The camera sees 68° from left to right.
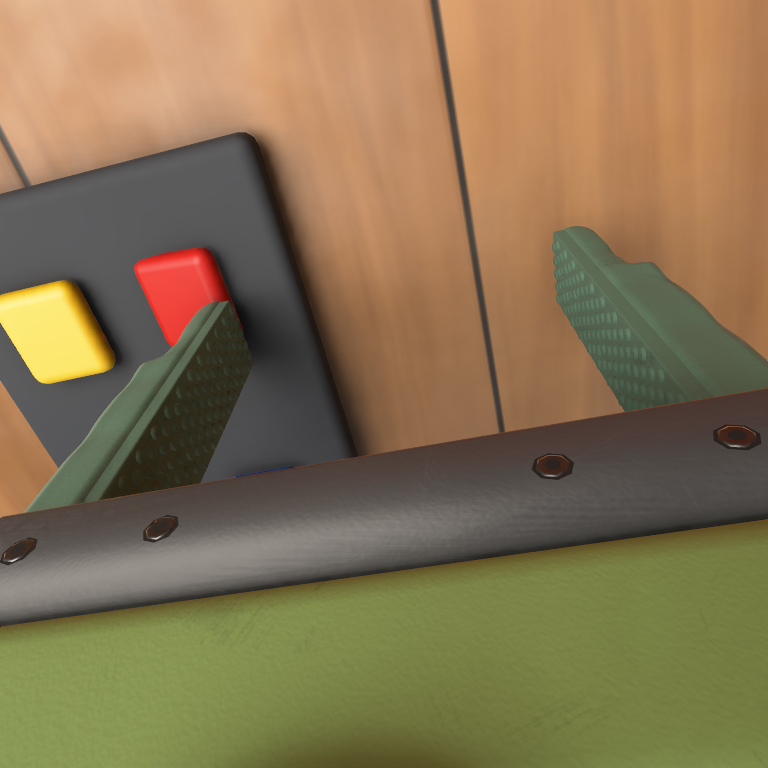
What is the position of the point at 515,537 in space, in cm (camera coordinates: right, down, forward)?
(1.4, 1.6, 6.0)

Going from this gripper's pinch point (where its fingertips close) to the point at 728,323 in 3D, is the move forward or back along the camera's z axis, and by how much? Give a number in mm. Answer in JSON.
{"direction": "forward", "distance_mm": 28}

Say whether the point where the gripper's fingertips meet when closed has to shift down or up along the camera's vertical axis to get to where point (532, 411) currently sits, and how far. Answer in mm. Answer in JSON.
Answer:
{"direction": "down", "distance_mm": 38}

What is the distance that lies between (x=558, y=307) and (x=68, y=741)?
19.3 centimetres

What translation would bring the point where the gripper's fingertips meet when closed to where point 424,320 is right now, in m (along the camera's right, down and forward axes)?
(0.012, 0.003, 0.029)

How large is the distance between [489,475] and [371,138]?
0.471 feet

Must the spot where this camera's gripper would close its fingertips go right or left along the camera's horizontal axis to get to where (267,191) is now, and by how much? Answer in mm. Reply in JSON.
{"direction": "left", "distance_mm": 39}

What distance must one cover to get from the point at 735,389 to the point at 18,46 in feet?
0.680

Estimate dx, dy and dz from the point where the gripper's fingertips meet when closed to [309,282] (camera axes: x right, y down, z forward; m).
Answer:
(-0.030, -0.010, 0.022)

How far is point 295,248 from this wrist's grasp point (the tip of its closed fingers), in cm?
4.3

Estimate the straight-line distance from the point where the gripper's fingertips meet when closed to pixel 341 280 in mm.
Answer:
30

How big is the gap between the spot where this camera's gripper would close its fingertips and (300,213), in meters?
0.045

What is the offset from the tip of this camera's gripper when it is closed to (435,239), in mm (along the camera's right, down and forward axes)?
(15, -23, 13)

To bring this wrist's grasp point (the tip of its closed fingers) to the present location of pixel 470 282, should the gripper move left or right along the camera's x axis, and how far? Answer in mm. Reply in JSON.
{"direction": "right", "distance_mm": 28}

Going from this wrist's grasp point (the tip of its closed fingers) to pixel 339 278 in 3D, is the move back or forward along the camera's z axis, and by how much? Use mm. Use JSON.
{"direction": "forward", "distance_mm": 21}

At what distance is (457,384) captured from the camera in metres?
0.226

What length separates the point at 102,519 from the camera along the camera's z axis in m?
0.079

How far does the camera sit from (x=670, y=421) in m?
0.070

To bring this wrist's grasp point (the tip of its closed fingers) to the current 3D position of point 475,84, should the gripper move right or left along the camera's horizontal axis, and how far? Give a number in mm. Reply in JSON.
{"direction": "right", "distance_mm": 25}

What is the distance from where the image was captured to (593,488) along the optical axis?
64 mm
